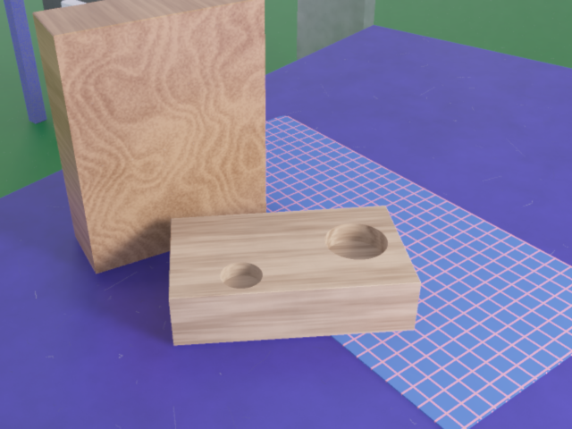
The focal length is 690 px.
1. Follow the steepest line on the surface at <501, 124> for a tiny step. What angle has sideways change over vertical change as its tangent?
90 deg
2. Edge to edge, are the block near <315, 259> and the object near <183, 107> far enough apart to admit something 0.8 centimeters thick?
Yes
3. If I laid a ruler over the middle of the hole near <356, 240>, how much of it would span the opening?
5.2 centimeters
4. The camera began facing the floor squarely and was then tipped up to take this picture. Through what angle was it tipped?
57 deg
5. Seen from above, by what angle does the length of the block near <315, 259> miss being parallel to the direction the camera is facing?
83 deg
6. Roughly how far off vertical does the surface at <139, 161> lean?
0 deg
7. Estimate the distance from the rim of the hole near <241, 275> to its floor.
1.3 centimeters
